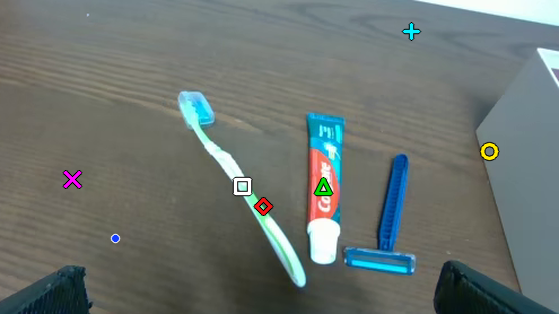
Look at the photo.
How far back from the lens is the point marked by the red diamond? 270 millimeters.
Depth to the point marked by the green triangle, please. 266 millimeters.
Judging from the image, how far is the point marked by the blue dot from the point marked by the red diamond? 104 millimeters.
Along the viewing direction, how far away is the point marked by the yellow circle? 334 millimeters.
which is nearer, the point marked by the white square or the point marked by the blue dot The point marked by the blue dot.
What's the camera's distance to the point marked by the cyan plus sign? 491 millimeters.
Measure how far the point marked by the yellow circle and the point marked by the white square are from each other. 222 millimeters.
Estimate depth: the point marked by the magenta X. 260 millimeters.
